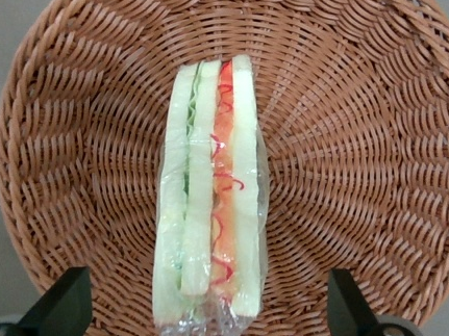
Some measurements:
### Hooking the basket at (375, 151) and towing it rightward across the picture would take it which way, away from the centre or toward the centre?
away from the centre

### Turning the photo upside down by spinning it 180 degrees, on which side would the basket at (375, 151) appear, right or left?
left

